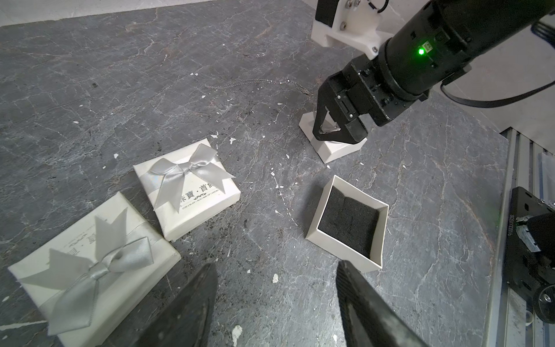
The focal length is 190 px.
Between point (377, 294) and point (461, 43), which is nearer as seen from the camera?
point (377, 294)

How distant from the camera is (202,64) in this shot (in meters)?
0.35

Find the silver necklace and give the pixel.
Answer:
[255,80]

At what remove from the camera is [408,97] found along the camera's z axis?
183mm

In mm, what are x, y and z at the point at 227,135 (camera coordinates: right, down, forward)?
(-70, -40, 276)

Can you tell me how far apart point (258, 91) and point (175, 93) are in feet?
0.43

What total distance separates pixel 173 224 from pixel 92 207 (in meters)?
0.10

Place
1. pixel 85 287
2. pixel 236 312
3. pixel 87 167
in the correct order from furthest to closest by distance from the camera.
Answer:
1. pixel 87 167
2. pixel 236 312
3. pixel 85 287

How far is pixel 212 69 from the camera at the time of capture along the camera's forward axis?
1.131ft

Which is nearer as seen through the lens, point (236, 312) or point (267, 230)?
point (236, 312)

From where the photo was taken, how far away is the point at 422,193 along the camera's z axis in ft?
0.98

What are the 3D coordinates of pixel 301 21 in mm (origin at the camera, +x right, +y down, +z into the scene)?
(68, -369, 533)

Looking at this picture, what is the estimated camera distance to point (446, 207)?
0.29 meters

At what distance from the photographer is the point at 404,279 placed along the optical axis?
222mm

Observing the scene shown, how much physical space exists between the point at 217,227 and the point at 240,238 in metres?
0.03

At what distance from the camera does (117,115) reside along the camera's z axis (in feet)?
0.83

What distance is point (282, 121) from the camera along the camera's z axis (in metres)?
0.31

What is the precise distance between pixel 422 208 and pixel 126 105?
0.44 m
